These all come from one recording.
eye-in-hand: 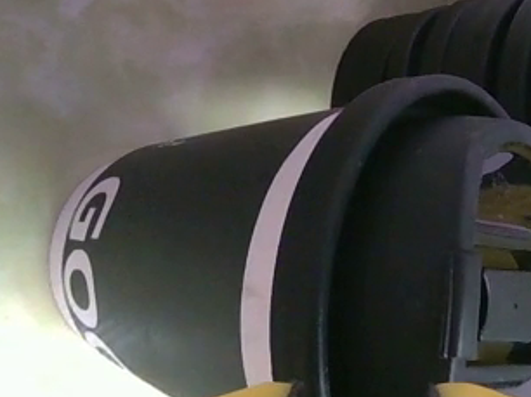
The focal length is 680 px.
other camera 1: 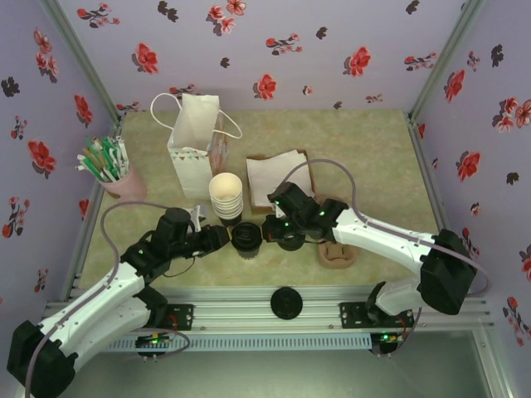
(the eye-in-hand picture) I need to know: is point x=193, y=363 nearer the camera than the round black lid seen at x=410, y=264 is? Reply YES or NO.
NO.
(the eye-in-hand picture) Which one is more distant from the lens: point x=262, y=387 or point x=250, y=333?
Point x=250, y=333.
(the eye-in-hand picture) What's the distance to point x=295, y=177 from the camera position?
~0.117 meters.
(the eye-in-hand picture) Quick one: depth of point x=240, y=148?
~0.142 meters.
